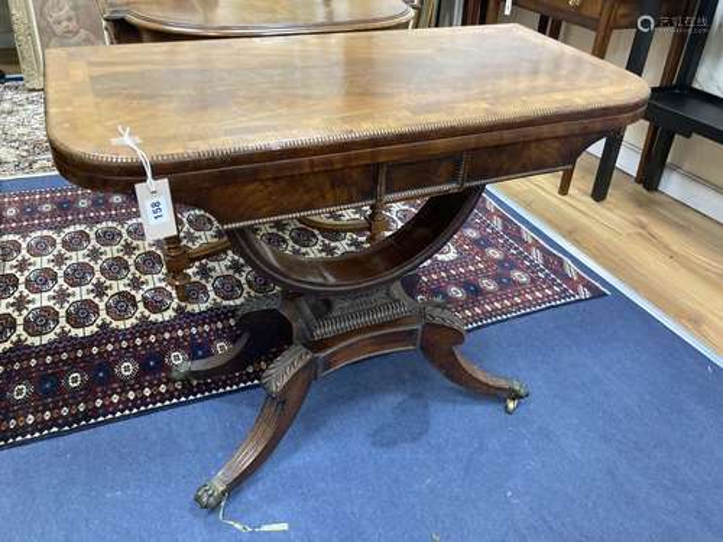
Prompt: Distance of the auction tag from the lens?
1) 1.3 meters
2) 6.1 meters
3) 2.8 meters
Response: 1

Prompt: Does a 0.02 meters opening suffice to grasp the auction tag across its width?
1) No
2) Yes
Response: 1

